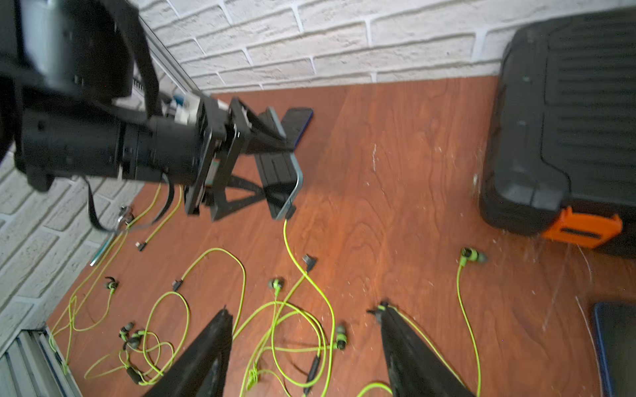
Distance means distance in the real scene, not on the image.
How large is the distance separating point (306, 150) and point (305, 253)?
198 mm

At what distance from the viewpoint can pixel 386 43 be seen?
405 mm

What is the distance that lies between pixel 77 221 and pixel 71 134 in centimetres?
57.8

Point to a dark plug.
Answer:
[290,210]

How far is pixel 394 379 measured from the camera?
0.278ft

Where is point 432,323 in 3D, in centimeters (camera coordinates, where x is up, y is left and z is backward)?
(-13.1, -13.7, -24.3)

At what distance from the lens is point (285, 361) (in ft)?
0.917

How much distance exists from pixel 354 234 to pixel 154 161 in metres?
0.253

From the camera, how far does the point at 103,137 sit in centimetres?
17.0

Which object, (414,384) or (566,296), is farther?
(566,296)

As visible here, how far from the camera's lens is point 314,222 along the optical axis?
362 mm

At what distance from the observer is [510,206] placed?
21.5 centimetres

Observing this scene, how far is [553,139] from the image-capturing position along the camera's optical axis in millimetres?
213

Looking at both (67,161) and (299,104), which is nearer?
(67,161)

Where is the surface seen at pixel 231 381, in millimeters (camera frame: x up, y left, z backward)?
(-63, 27, -81)

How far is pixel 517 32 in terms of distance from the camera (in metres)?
0.296

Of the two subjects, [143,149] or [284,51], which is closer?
[143,149]

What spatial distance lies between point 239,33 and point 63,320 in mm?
707
